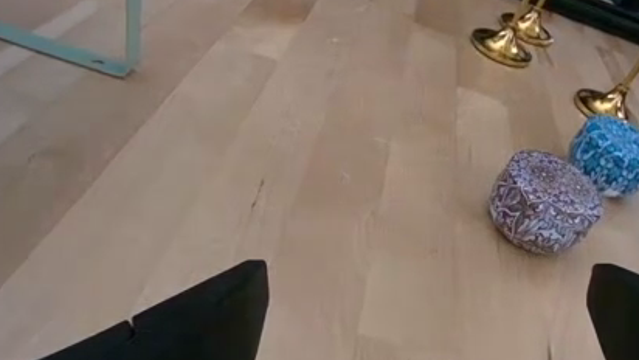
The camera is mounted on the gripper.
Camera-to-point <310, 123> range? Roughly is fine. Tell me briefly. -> Relative to the camera, point <310, 123> sits at a depth of 34cm.
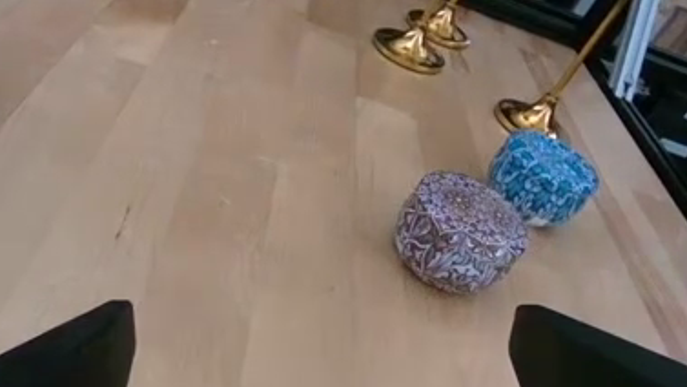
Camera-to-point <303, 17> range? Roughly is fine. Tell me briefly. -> Relative to the camera, point <303, 17> sits at a depth of 53cm.
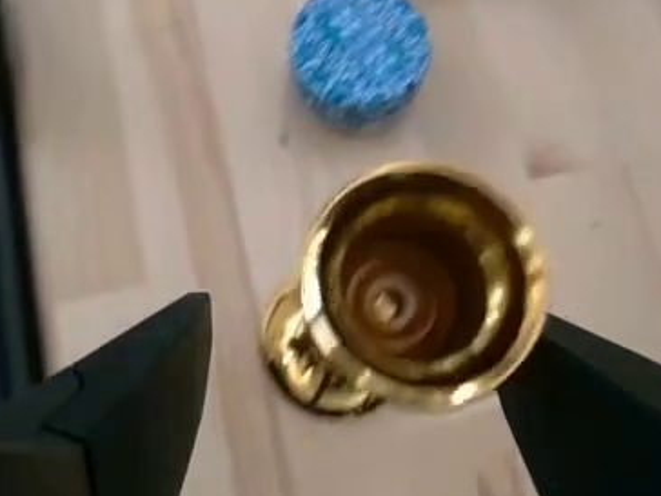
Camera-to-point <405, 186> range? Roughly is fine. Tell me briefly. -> Relative to the camera, point <405, 186> sits at a depth of 8cm.
